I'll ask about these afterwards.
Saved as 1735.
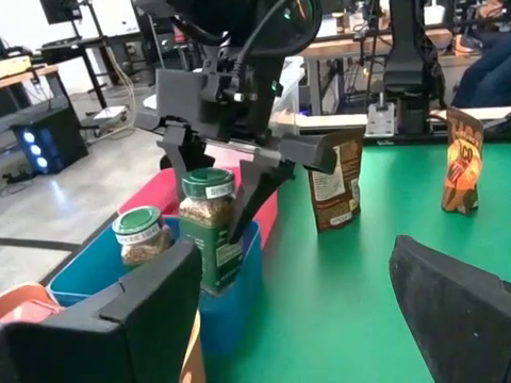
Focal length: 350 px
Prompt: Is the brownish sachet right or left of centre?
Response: right

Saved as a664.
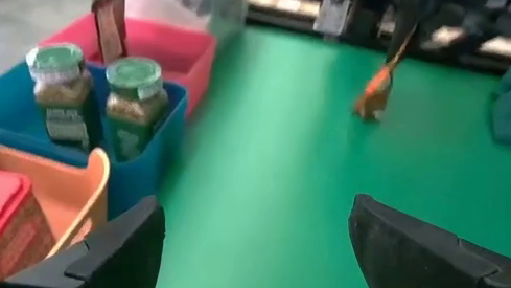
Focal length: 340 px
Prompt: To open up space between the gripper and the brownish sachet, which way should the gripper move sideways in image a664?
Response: right

